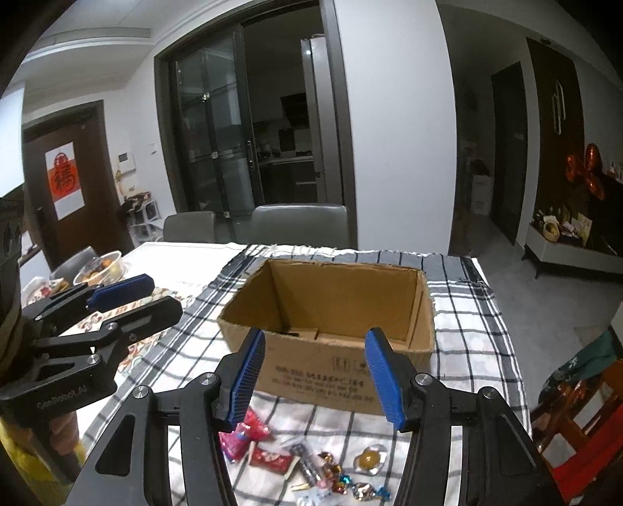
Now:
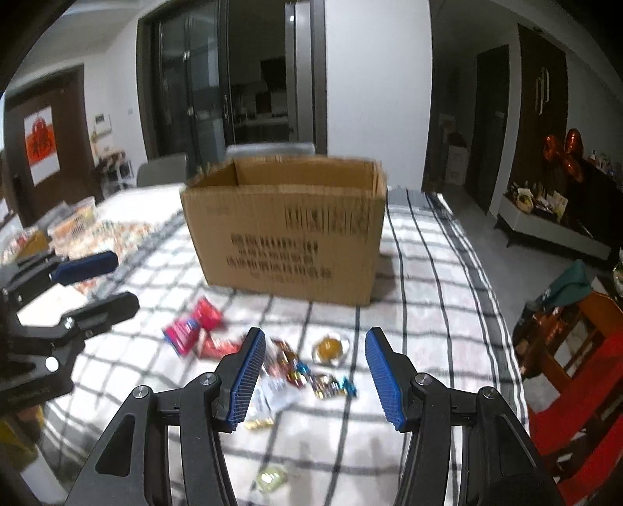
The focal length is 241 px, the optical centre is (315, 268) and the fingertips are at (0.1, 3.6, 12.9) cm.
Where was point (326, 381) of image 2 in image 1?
[365, 490]
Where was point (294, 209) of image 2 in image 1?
[343, 359]
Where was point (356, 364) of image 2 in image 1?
[391, 471]
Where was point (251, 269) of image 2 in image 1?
[296, 389]
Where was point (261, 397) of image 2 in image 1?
[309, 502]
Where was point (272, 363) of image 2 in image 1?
[318, 471]
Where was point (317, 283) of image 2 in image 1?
[360, 402]
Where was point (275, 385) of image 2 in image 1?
[322, 494]
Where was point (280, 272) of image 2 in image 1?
[324, 394]
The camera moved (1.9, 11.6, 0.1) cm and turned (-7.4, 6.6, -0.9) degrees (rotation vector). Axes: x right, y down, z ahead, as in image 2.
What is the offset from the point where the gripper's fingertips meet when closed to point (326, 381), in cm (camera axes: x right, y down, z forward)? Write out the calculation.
In image 1: (365, 490)
Lens distortion: too large to triangulate
Depth: about 21.1 cm
Right of the camera: about 1.0 cm
Down from the camera: about 10.8 cm
From the fingertips = (right, down, depth) - fingertips = (1.0, 10.8, 21.1) - (0.1, 3.6, 12.9) = (0.9, 7.2, 8.2) cm
Between the fingers? no
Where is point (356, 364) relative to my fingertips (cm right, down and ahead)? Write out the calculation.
In image 1: (391, 471)
Lens distortion: too large to triangulate
Depth: about 23.9 cm
Right of the camera: about 4.4 cm
Down from the camera: about 10.2 cm
From the fingertips = (right, down, depth) - fingertips = (4.4, 10.2, 23.9) - (0.1, 3.6, 12.9) = (4.3, 6.6, 11.0) cm
Between the fingers? no
